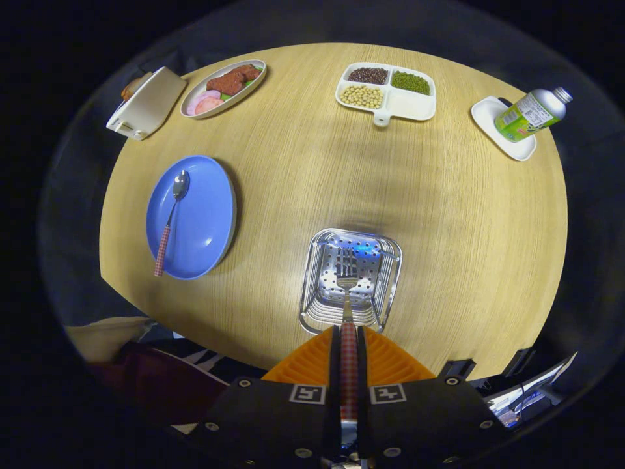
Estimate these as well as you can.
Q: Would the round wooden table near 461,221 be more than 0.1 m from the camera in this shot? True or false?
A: true
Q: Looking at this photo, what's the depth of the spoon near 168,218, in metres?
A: about 0.314 m
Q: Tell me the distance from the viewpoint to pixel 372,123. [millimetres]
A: about 258 mm
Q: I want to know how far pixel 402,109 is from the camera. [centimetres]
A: about 23.4 cm
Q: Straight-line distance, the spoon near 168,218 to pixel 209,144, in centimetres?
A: about 16.0 cm
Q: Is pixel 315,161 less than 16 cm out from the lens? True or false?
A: false
